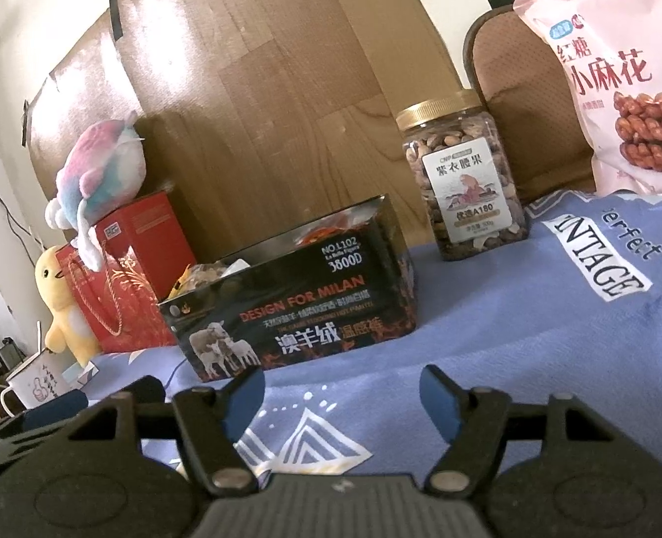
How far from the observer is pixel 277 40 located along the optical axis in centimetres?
37.9

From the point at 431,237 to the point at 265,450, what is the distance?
0.323 metres

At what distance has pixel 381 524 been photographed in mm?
44

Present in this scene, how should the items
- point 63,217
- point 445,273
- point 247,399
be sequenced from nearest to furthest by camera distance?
point 247,399
point 445,273
point 63,217

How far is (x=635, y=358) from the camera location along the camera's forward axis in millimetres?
123

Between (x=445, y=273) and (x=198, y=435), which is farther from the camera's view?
(x=445, y=273)

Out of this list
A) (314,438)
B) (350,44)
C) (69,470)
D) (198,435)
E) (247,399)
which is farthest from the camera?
(350,44)

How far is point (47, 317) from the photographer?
2.128ft

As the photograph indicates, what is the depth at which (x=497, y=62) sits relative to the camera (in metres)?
0.327

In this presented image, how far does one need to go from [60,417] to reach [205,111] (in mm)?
407

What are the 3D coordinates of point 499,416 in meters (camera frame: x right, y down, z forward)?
(0.039, 0.034, 0.074)

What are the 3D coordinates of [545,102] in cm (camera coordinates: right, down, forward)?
(23.2, -18.5, 32.3)

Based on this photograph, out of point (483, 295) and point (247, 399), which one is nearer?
point (247, 399)

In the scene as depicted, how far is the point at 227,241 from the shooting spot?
523 millimetres

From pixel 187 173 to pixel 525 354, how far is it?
48.2 cm

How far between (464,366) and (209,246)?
44.0 centimetres

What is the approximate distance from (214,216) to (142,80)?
0.244 m

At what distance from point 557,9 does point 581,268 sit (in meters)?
0.260

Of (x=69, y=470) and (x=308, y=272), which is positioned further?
(x=308, y=272)

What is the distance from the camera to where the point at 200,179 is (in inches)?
19.34

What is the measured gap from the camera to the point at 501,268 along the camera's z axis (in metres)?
0.271

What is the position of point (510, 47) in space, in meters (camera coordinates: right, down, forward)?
(0.191, -0.244, 0.312)

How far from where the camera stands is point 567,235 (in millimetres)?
254
